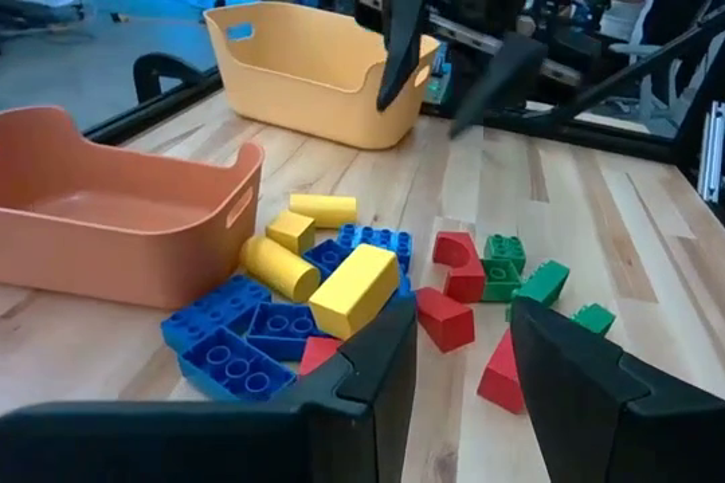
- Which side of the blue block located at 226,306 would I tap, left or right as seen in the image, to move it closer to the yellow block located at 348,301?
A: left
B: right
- A: left
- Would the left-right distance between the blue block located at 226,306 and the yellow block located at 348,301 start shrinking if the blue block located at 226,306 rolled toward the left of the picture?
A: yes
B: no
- B: no
